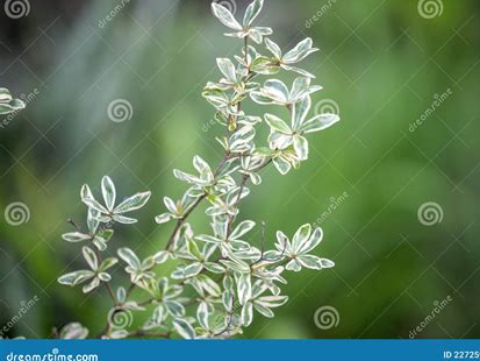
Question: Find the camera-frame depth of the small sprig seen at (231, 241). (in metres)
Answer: I'd say 0.789 meters.

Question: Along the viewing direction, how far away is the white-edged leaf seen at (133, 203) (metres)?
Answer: 0.789 meters or so.

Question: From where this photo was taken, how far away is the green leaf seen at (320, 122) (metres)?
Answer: About 0.774 meters from the camera.

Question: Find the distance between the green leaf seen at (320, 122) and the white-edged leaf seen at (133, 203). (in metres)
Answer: Estimated: 0.146 meters.

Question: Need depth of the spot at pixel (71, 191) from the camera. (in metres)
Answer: Roughly 0.931 meters.

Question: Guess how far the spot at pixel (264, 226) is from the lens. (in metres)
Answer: Estimated at 0.912 meters.

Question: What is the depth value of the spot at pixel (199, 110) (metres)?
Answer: Estimated at 0.940 meters.

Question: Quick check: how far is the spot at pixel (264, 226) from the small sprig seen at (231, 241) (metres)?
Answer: Best guess: 0.125 meters.

